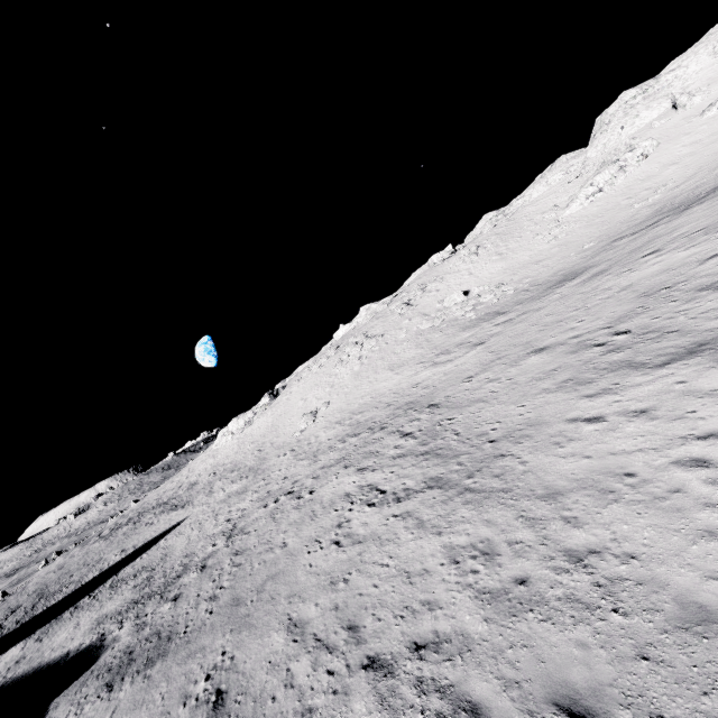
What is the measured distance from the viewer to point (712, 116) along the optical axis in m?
38.3

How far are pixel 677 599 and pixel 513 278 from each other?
36228 mm

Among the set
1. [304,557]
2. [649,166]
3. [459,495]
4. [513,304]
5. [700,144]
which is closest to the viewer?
[459,495]

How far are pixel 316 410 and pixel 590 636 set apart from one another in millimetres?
34909

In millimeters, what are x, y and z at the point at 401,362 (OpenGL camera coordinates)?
(4307, -402, -36750)

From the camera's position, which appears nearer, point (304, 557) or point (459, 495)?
point (459, 495)

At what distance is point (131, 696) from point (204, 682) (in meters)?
3.75

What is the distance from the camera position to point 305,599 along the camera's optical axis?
11.8m

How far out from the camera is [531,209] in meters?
53.1

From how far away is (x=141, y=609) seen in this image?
19312 millimetres

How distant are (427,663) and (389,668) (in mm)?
945

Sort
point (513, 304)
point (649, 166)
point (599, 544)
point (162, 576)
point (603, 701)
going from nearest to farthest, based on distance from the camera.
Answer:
1. point (603, 701)
2. point (599, 544)
3. point (162, 576)
4. point (513, 304)
5. point (649, 166)

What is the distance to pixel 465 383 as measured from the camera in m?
21.6

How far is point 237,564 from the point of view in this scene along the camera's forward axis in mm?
17250

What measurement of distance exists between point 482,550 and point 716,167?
40.5 metres

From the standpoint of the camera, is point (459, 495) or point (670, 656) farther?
point (459, 495)

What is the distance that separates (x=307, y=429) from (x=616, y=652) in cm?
3281

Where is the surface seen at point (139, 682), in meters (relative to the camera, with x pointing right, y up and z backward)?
(-7.62, -11.24, -12.47)

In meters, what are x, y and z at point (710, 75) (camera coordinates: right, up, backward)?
(43.63, 35.14, -44.53)

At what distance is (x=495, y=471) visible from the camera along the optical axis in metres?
12.5

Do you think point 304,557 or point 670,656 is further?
point 304,557

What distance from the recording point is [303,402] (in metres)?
45.9

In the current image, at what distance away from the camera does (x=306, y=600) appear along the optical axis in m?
11.7
